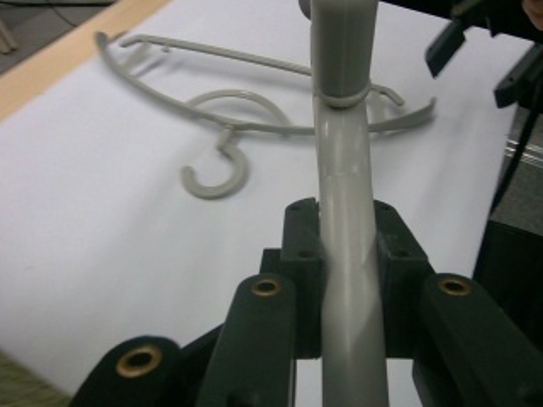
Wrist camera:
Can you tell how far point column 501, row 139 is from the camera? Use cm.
approximately 39.3 cm

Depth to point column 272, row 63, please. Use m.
approximately 0.432 m

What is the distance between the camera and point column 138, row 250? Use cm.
approximately 33.5 cm

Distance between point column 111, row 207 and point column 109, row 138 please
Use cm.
approximately 9.2 cm

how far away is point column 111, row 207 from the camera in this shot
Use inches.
approximately 14.2 in

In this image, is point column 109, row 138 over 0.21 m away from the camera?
yes

